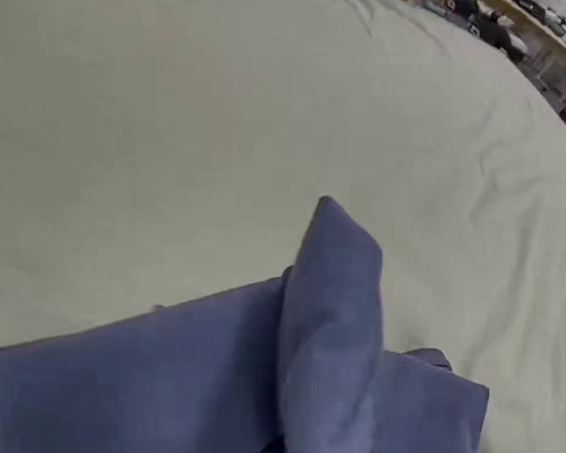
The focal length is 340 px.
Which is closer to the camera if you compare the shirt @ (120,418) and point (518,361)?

The shirt @ (120,418)

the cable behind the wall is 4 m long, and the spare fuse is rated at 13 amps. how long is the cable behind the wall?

it's 4 m long.

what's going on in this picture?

some bluish fabric is laid out with part of it folded up on a light-coloured sheet, with a bit of blurry clutter in the top right corner.

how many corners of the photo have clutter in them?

just one

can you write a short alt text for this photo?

a piece of blue-grey fabric, partly folded, lying on a pale, wrinkled cloth surface.

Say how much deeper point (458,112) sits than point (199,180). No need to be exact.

20cm

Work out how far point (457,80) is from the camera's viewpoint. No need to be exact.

52cm

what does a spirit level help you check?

it shows whether a surface is level or upright.

